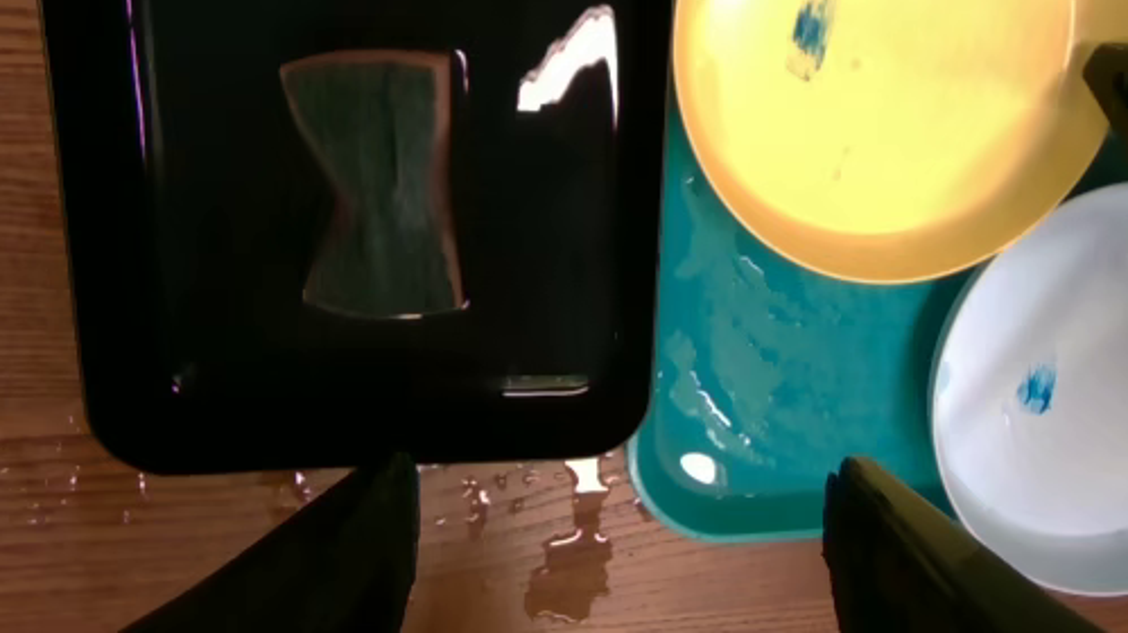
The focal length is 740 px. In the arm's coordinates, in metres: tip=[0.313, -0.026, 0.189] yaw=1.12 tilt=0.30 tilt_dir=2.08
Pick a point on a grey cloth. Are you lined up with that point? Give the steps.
Grey cloth: pixel (371, 179)
Spot straight below the gripper: (538, 208)
Offset right in the image ≈ -0.057 m
Offset up in the image ≈ 0.015 m
Image right, in the arm's axes = (cos(yaw), sin(yaw)) = (cos(1.12), sin(1.12)) = (0.436, 0.900)
Image up, in the arm's axes = (-sin(yaw), cos(yaw)) = (-0.900, 0.436)
Move = offset right × image right + offset up × image up = -0.057 × (0.436, 0.900) + 0.015 × (-0.900, 0.436) = (-0.038, -0.045) m
Goal = tip + move = (0.313, -0.026) + (-0.038, -0.045) = (0.275, -0.071) m
Length of the move = √((-0.038)² + (-0.045)²) = 0.059 m
Lined up (within 0.02 m)? 0.059 ≥ 0.02, so no
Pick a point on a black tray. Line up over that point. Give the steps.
Black tray: pixel (195, 362)
Spot straight below the gripper: (538, 208)
Offset right in the image ≈ -0.130 m
Offset up in the image ≈ -0.056 m
Image right, in the arm's axes = (cos(yaw), sin(yaw)) = (cos(1.12), sin(1.12)) = (0.436, 0.900)
Image up, in the arm's axes = (-sin(yaw), cos(yaw)) = (-0.900, 0.436)
Move = offset right × image right + offset up × image up = -0.130 × (0.436, 0.900) + (-0.056) × (-0.900, 0.436) = (-0.006, -0.141) m
Goal = tip + move = (0.313, -0.026) + (-0.006, -0.141) = (0.307, -0.167) m
Length of the move = √((-0.006)² + (-0.141)²) = 0.141 m
Already lined up (within 0.02 m)? 0.141 ≥ 0.02, so no
